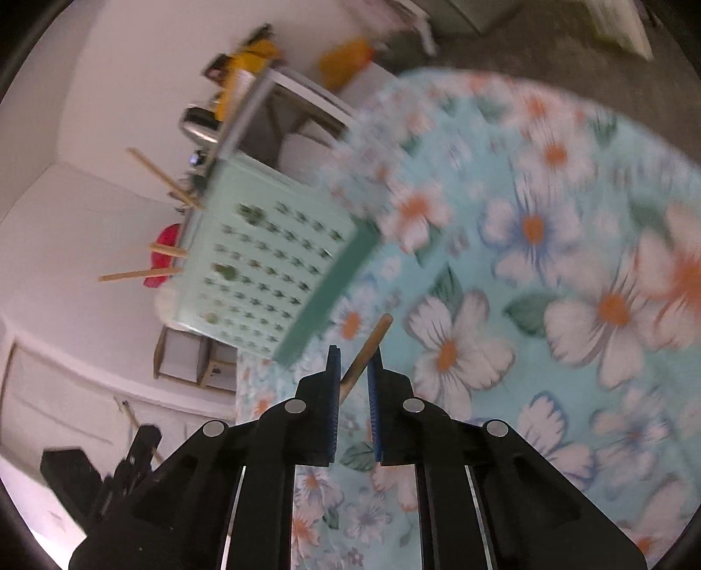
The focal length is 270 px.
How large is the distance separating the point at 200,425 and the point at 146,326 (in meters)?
0.754

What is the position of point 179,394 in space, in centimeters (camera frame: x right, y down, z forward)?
(-109.4, 65.1, 128.9)

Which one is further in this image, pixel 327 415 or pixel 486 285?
pixel 486 285

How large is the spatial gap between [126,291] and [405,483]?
6.710ft

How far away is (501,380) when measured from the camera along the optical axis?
4.59 inches

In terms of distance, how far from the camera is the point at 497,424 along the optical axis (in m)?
0.066

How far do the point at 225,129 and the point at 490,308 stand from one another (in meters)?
0.869

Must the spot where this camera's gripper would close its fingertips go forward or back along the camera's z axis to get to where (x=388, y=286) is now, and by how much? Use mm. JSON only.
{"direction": "forward", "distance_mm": 72}

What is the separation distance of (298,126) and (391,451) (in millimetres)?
1549

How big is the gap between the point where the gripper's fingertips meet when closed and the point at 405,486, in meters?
0.088

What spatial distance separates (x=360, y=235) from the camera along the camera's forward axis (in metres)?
0.237

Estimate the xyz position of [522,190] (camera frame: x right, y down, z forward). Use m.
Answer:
(0.105, -0.063, 0.141)

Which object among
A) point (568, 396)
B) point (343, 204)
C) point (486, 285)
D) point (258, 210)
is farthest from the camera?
point (343, 204)

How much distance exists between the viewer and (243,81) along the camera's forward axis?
533 millimetres

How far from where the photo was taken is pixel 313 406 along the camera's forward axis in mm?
83

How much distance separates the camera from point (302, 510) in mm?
185

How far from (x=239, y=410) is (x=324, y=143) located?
1336mm

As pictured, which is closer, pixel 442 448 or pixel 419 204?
pixel 442 448

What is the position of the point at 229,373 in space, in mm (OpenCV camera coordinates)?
(-851, 563, 1573)

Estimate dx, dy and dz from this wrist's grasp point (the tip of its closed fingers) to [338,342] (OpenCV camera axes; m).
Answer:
(-0.018, 0.009, 0.095)

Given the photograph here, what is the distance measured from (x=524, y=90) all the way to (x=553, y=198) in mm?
134

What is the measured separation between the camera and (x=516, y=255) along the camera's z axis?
5.24 inches

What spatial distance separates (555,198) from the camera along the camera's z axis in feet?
0.399

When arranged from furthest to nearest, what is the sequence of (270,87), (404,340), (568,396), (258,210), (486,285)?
(270,87) > (258,210) > (404,340) > (486,285) > (568,396)

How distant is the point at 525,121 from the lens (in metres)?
0.150

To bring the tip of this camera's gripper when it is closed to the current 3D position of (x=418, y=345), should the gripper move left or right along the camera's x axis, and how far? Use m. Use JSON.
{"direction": "right", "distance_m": 0.036}

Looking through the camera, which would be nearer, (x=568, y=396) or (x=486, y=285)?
(x=568, y=396)
